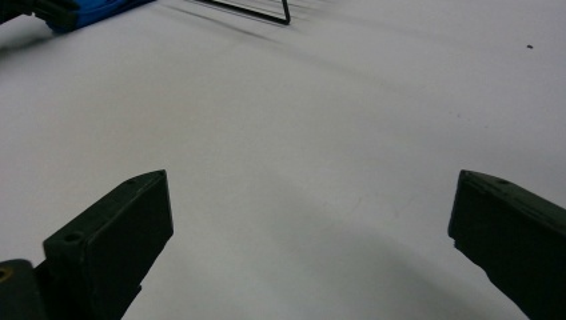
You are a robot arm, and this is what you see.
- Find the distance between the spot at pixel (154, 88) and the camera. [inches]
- ~10.0 in
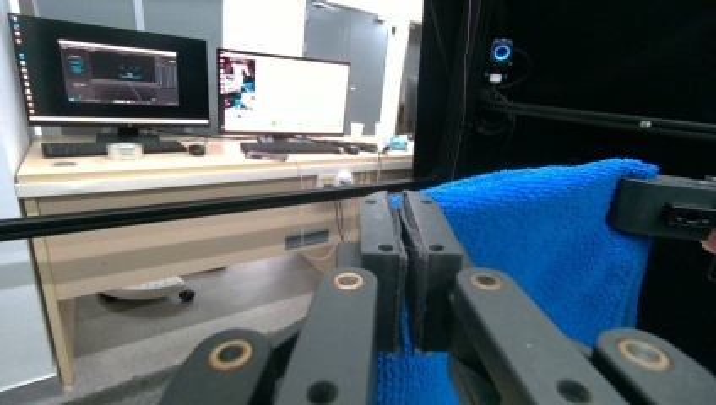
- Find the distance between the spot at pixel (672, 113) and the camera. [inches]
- ~39.8 in
